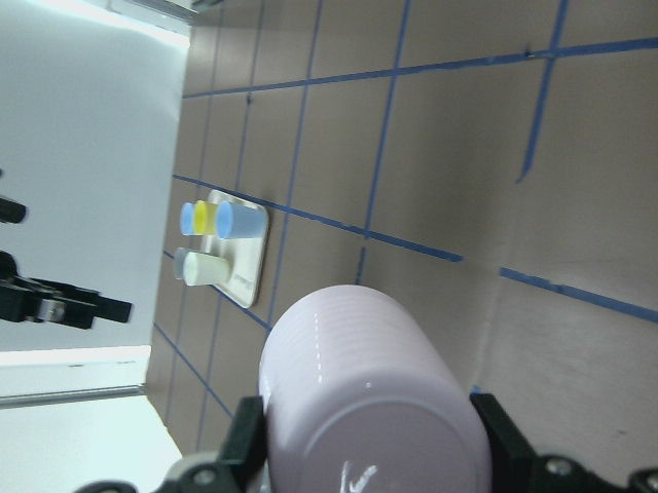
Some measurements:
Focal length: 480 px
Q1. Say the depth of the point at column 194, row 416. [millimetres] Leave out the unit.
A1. 1220

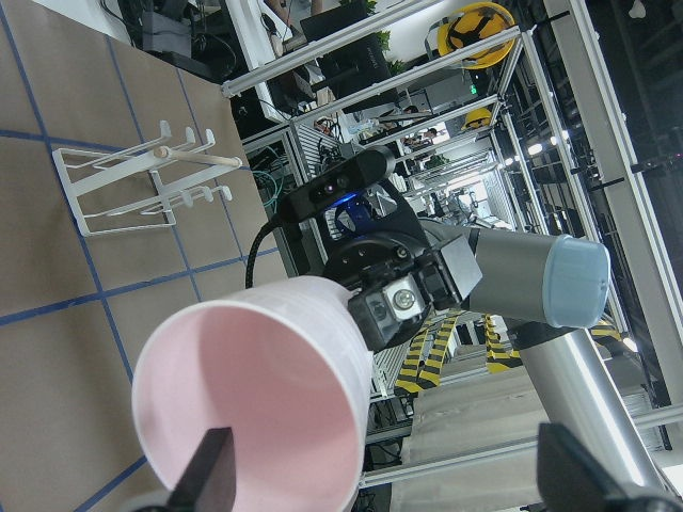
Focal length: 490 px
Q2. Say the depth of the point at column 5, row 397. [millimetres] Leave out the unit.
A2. 538

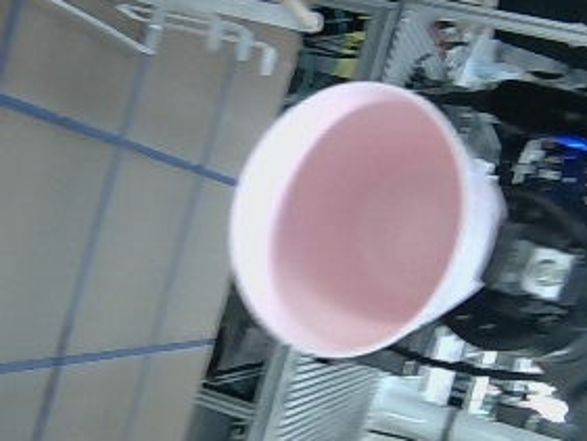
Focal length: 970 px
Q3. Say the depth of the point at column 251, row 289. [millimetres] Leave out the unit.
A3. 442

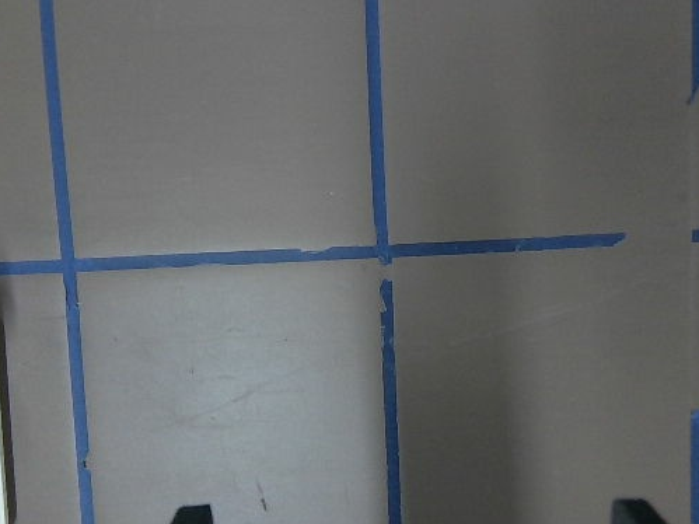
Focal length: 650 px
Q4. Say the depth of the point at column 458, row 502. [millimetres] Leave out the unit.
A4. 507

